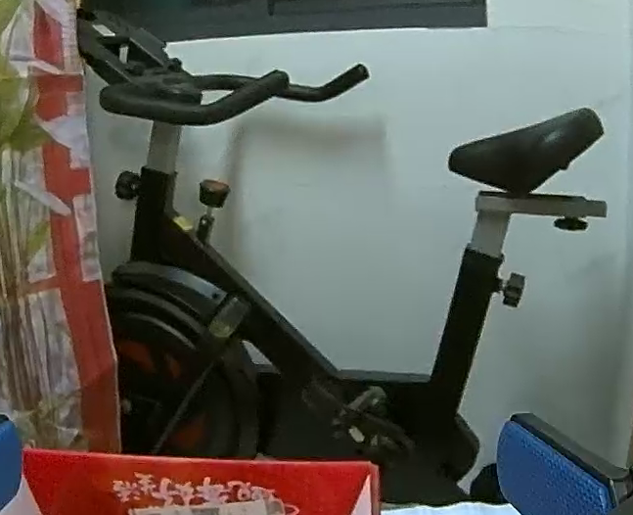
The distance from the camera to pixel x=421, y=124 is 1.38 metres.
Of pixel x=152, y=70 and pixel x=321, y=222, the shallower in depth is pixel x=152, y=70.
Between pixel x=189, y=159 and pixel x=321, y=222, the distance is 0.32 metres.
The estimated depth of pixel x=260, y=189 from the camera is 1.52 metres.
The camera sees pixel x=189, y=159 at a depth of 1.54 metres.
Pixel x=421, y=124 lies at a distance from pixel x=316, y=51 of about 0.25 metres.
